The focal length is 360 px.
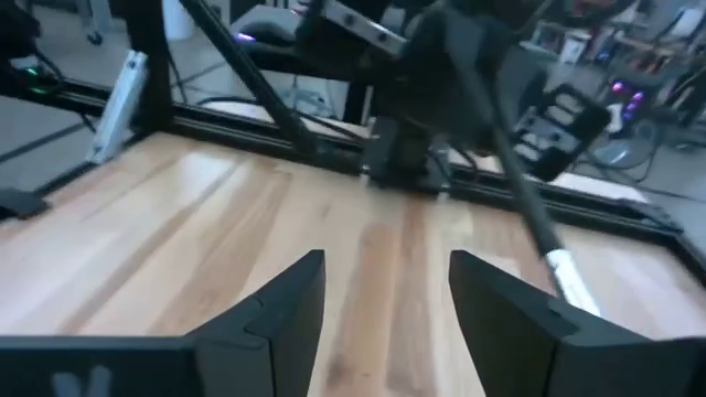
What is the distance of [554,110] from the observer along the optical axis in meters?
0.21

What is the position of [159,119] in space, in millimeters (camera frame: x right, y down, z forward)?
(-271, -111, 494)

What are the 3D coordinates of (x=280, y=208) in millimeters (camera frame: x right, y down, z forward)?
(-82, 10, 402)

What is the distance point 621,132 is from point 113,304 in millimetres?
3343

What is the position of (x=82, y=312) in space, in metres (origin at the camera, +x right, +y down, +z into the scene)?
(-0.200, 0.083, 0.261)

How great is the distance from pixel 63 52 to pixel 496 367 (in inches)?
151.84

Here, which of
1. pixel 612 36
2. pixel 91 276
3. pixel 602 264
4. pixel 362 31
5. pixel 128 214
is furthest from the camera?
pixel 612 36

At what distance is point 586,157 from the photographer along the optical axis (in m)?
2.85

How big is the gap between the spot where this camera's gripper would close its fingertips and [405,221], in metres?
0.32

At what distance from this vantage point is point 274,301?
71 mm

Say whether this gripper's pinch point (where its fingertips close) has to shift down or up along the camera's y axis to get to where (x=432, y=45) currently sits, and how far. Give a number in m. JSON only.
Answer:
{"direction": "up", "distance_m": 0.094}

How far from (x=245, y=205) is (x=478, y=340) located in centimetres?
34.6

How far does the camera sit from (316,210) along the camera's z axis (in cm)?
41.0

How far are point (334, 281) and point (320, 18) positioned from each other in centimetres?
21.8

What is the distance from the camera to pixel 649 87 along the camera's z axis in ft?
11.44

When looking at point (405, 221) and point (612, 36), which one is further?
point (612, 36)

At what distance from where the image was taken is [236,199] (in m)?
0.40

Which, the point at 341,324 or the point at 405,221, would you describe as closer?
the point at 341,324

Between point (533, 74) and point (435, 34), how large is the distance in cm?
6.4

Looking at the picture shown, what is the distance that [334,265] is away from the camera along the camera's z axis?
0.34m

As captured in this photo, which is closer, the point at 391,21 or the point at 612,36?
the point at 391,21

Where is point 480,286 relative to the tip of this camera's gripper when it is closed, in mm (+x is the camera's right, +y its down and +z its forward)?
(19, 2, -25)

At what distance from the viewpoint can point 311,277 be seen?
0.09 meters

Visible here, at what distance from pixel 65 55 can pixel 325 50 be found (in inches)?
141.90

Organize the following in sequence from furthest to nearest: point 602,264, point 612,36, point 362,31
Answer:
point 612,36 → point 602,264 → point 362,31

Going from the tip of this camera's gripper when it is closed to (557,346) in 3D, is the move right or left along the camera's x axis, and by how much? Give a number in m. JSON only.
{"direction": "right", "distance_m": 0.023}

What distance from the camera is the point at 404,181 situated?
466mm
